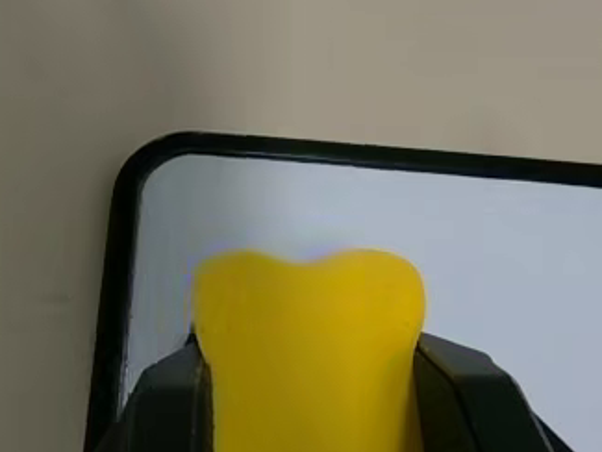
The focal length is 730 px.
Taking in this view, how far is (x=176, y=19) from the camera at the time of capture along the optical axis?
0.180 m

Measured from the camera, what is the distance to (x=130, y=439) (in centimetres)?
7.4

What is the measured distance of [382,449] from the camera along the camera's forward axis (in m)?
0.088

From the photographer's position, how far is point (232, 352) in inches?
3.67

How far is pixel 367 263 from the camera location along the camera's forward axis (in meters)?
0.106

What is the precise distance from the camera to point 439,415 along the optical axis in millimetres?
85

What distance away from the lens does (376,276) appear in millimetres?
104

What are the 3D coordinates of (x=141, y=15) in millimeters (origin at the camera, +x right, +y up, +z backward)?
(-37, 48, -172)

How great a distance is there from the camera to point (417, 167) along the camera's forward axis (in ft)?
0.452

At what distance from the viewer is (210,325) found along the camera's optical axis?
0.312ft
